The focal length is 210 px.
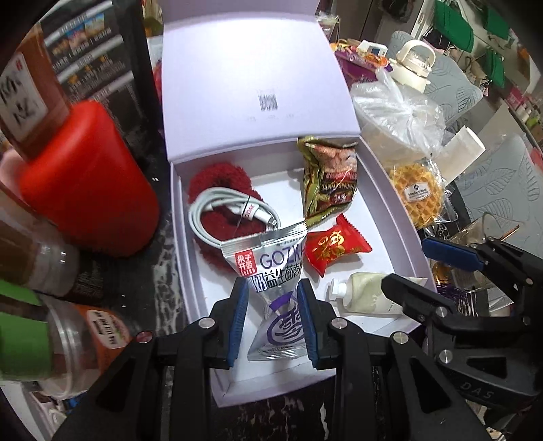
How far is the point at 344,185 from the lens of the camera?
0.690ft

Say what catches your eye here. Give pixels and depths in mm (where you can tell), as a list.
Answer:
- red canister (91, 176)
- lilac box (401, 211): 193 mm

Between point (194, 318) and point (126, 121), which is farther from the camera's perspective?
point (126, 121)

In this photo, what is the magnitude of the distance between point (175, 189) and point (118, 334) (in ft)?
0.492

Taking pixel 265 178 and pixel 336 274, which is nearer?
pixel 336 274

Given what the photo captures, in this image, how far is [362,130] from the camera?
216 mm

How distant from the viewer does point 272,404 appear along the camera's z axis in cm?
15.4

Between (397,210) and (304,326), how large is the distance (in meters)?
0.178

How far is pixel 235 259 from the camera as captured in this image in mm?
153

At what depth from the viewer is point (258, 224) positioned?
17.3cm

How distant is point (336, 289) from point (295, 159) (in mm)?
153

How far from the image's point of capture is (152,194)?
206 mm

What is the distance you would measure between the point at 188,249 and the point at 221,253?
33 millimetres

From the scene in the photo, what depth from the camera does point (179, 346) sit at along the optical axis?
0.063 meters

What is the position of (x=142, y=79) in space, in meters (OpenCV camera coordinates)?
(-0.141, -0.165, 0.152)

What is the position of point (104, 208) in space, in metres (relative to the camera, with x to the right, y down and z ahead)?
(-0.134, -0.017, 0.128)

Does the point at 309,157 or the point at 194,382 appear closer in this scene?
the point at 194,382

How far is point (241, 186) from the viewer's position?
0.190 metres
